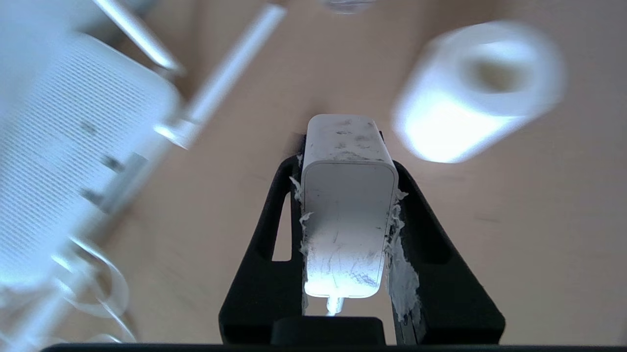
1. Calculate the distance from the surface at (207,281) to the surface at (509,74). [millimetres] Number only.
292
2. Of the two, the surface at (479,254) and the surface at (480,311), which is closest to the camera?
surface at (480,311)
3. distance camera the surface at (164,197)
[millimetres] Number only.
299
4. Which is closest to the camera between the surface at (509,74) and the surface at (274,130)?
surface at (509,74)
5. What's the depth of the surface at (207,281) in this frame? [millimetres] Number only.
284
